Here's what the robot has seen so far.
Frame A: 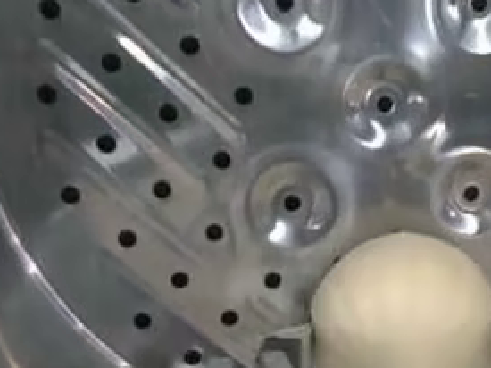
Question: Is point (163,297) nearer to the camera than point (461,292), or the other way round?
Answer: point (461,292)

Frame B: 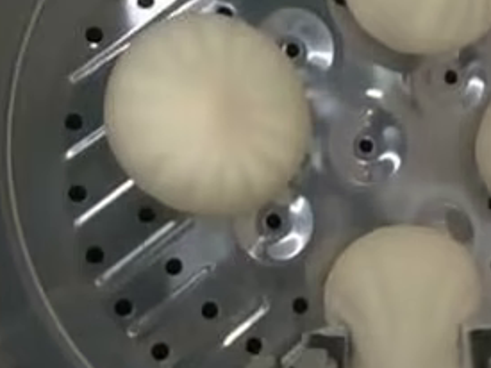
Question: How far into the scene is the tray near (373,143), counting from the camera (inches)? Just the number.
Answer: 9.6

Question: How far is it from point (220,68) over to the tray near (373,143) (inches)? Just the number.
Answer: 2.9

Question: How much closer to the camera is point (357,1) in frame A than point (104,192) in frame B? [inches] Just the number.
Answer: 1.3

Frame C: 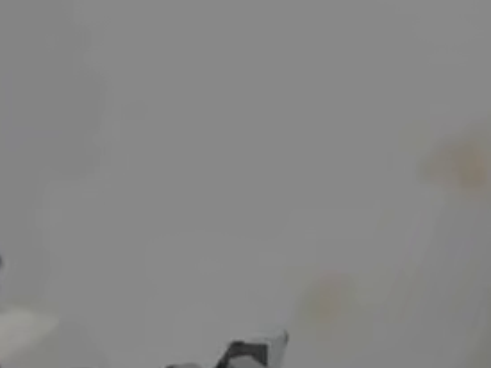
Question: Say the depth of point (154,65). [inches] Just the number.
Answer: 28.0

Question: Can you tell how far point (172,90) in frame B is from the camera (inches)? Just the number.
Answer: 8.2

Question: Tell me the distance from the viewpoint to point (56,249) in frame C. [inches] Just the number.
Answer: 28.4

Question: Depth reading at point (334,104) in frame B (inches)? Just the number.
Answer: 9.7

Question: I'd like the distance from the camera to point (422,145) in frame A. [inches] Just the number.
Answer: 8.8

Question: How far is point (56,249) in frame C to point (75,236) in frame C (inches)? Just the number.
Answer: 1.0

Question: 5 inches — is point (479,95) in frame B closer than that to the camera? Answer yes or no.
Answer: no

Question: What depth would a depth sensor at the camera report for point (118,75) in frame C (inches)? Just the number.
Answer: 28.2

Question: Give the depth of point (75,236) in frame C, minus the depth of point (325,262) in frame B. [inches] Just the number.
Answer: 18.7

